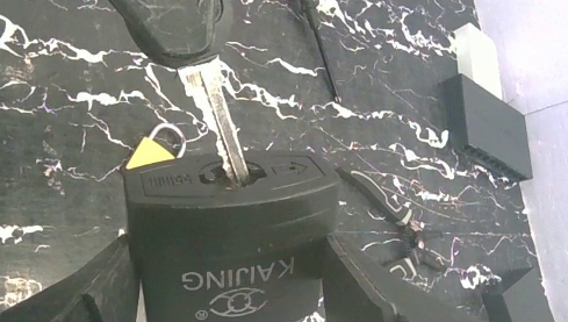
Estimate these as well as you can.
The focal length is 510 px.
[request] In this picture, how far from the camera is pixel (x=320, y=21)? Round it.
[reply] 55 cm
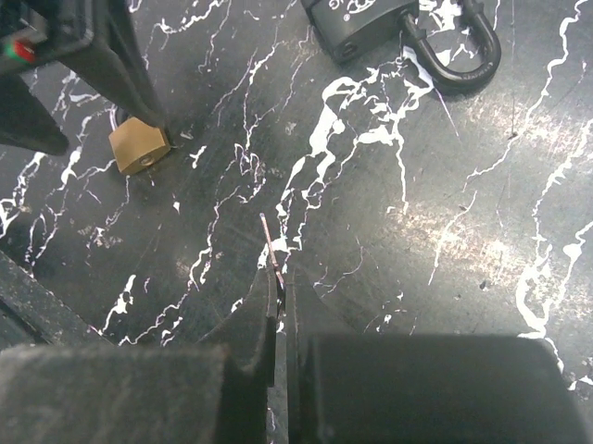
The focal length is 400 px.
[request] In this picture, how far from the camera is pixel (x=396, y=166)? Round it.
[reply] 22 cm
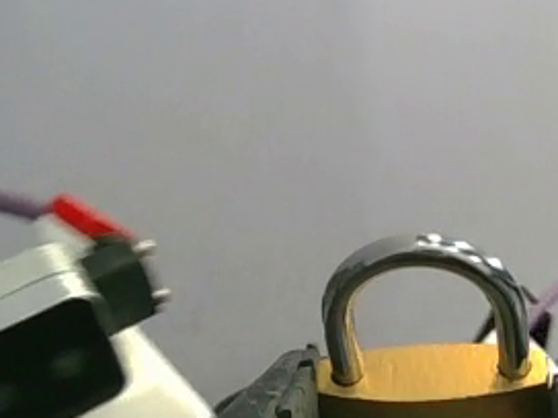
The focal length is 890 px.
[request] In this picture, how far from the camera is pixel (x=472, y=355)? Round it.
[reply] 14 cm
